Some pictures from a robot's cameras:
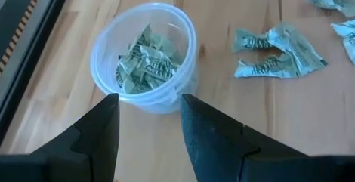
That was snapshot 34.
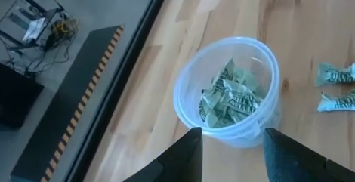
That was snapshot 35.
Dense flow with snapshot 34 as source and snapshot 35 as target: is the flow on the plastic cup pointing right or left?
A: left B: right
B
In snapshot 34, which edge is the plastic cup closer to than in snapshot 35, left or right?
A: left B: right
A
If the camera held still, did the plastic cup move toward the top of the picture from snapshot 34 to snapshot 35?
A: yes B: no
B
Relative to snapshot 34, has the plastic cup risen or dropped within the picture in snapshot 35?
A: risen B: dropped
B
